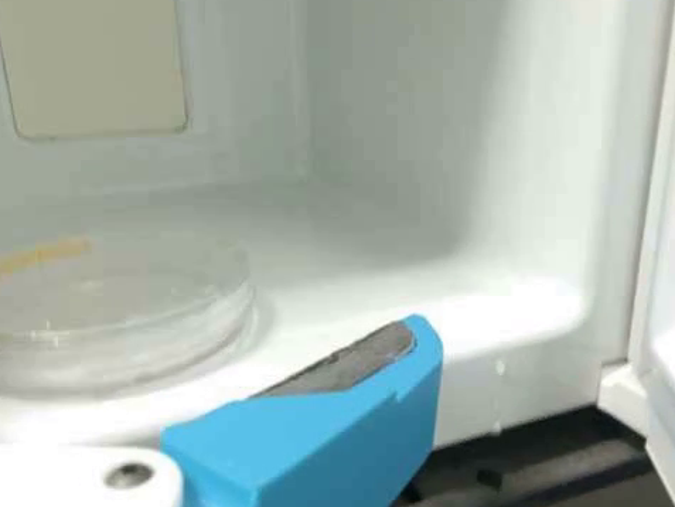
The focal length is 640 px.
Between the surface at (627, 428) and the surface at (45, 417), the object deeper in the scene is the surface at (627, 428).
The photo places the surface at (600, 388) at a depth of 224 mm.
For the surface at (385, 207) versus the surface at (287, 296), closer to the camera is the surface at (287, 296).
